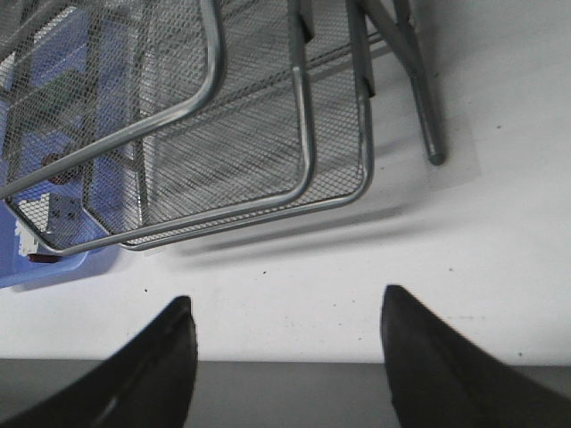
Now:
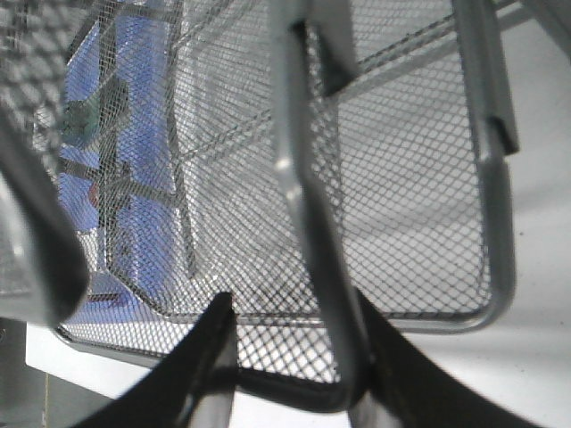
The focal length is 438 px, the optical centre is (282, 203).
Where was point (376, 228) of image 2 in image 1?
hidden
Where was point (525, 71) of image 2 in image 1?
[388, 80]
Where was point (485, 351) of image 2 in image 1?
[362, 237]
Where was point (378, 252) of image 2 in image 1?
hidden
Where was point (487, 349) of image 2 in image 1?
[363, 235]
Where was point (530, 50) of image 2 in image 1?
[390, 69]
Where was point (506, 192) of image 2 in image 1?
[368, 117]
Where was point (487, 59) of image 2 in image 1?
[361, 56]
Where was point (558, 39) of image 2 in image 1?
[399, 59]
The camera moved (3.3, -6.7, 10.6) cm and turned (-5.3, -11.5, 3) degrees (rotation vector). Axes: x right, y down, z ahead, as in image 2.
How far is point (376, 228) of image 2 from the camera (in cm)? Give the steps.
In image 1: hidden, so can't triangulate
Depth by eye ≈ 21.8 cm
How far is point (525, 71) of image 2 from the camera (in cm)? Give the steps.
In image 1: (388, 80)
Lens distortion: small
Without the rotation = (388, 80) rotated by (5.3, 11.5, -3) degrees = (484, 15)
Parallax in y = 15 − 71 = -56 px
Pixels from centre = 15 − 203 = -188 px
Depth = (focal length × move down − pixels from centre × move ahead) / parallax = (438 × (-6.7) − (-188) × 10.6) / (-56) = (-2934.6 − (-1992.8)) / (-56) = -941.8 / (-56) = 16.8 cm
